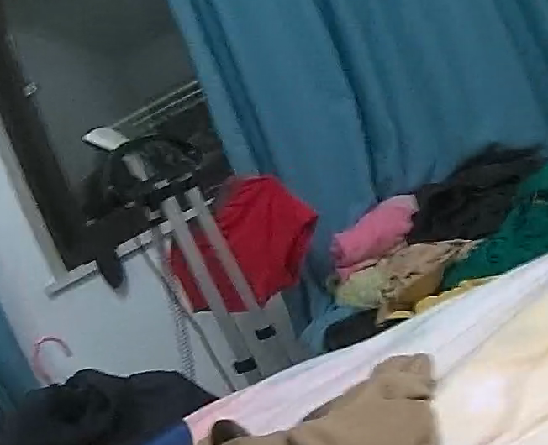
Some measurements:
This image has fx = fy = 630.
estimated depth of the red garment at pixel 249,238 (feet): 4.7
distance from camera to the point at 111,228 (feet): 6.5
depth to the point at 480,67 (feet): 5.4
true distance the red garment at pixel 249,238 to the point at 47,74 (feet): 3.5
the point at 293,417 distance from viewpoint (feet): 2.2
